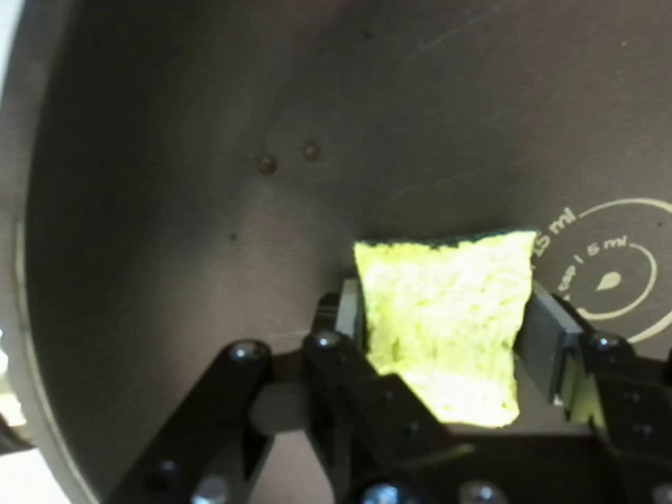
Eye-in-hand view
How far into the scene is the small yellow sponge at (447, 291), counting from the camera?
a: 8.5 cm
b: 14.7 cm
b: 14.7 cm
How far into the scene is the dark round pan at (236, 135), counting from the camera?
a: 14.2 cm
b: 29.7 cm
a: 14.2 cm
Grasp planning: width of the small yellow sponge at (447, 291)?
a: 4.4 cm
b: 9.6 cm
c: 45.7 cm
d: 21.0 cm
a: 4.4 cm
